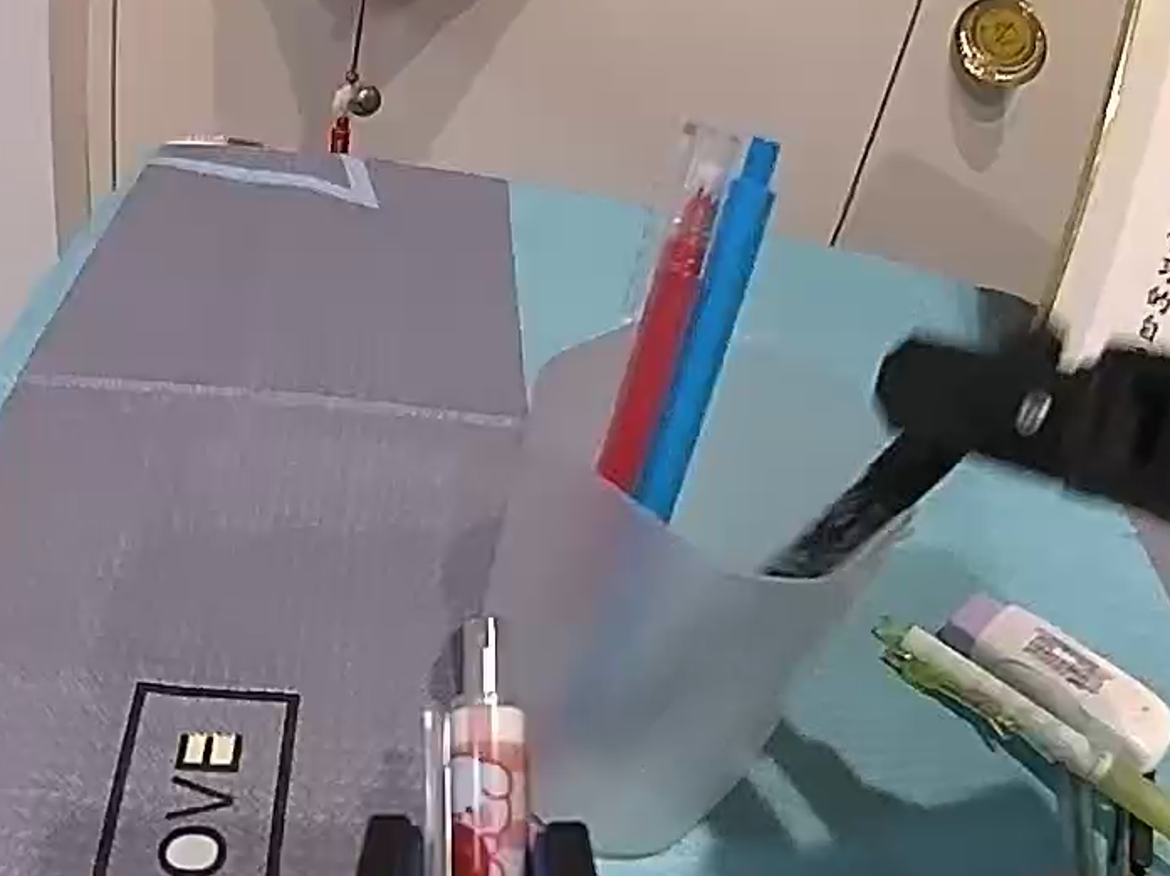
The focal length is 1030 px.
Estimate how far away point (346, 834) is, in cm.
22.0
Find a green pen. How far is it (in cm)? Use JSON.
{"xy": [919, 658], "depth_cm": 28.1}
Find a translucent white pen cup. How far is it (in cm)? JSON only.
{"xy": [657, 651], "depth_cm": 18.1}
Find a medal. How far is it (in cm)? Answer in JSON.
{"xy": [992, 37], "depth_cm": 54.7}
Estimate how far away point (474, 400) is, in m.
0.336
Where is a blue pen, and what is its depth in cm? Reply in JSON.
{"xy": [751, 197], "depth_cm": 19.2}
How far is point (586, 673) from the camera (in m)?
0.194
